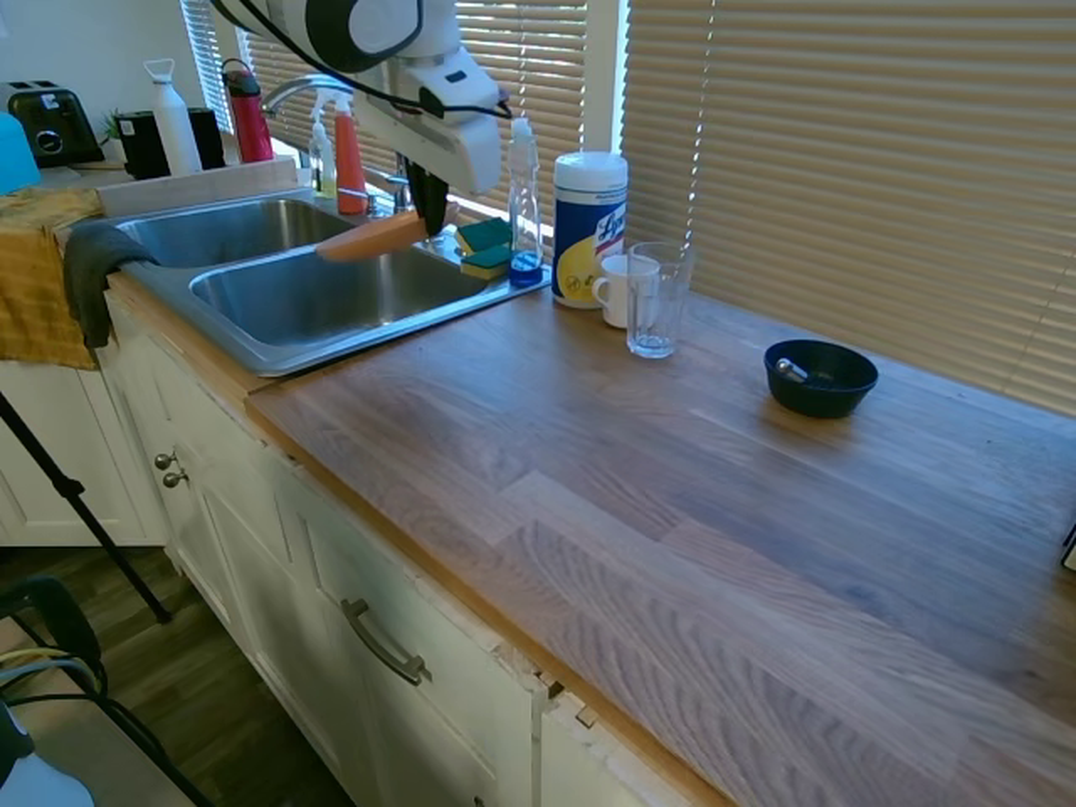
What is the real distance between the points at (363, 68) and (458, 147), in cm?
12.4
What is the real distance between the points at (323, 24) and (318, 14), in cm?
0.7
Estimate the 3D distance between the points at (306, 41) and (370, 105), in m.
0.195
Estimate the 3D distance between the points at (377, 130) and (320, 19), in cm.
23.0
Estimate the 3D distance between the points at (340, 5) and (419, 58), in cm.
11.4
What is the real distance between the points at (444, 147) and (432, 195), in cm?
8.3
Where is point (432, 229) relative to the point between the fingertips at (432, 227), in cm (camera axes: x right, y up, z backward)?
0.2, -0.5, 1.1
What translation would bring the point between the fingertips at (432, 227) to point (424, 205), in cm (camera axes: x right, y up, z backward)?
-0.4, 1.6, 3.4
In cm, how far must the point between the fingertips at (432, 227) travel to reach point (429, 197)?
5.5
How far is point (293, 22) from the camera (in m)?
0.515
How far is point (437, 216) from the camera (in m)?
0.772
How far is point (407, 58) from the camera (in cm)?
60.1
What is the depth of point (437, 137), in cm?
66.5
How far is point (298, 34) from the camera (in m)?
0.521
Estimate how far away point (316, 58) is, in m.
0.536
